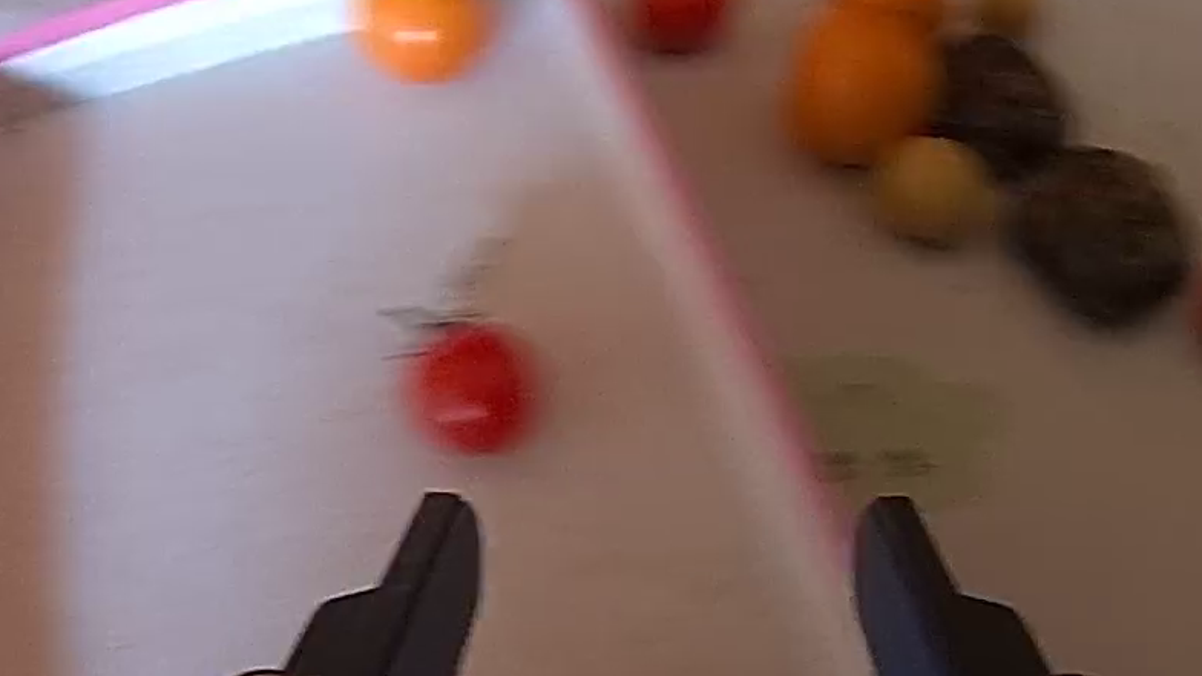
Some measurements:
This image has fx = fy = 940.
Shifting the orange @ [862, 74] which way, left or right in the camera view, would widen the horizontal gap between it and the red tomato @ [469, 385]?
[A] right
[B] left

[A] right

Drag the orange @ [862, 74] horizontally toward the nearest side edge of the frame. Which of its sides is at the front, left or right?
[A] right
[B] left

[A] right

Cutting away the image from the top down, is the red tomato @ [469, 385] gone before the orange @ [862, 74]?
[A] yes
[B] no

[B] no

